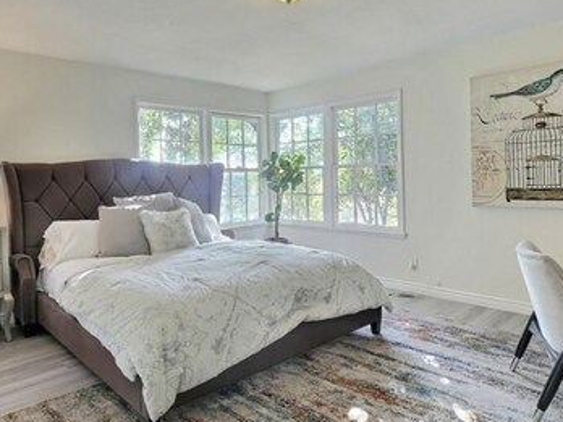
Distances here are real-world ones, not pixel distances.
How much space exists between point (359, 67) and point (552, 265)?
3214 mm

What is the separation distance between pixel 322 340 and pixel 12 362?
2160 mm

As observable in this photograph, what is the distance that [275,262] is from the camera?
10.2 feet

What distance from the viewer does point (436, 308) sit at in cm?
423

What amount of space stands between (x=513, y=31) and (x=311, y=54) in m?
1.79

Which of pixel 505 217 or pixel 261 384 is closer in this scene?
pixel 261 384

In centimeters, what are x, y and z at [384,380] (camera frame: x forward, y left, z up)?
(280, -62, -103)

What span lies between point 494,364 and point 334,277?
1153 millimetres

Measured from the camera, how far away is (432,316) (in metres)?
3.99

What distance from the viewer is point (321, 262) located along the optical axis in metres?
3.22

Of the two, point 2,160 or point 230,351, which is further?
point 2,160

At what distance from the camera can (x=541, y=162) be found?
382cm

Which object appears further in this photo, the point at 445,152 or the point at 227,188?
the point at 227,188

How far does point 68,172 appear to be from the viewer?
3.94m

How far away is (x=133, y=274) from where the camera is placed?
2.81 m

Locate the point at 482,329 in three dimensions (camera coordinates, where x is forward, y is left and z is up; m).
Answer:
(3.67, -1.59, -0.92)

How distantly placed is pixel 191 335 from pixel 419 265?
3035mm

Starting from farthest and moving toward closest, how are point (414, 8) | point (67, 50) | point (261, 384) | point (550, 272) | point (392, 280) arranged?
point (392, 280) > point (67, 50) > point (414, 8) > point (261, 384) > point (550, 272)

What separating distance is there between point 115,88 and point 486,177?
3787mm

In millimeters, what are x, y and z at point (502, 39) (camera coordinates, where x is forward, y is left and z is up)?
(3946, -1972, 1554)

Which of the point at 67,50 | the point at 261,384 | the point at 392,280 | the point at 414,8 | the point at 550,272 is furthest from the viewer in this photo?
the point at 392,280

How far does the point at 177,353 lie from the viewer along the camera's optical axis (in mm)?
2241

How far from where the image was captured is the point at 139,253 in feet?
11.7
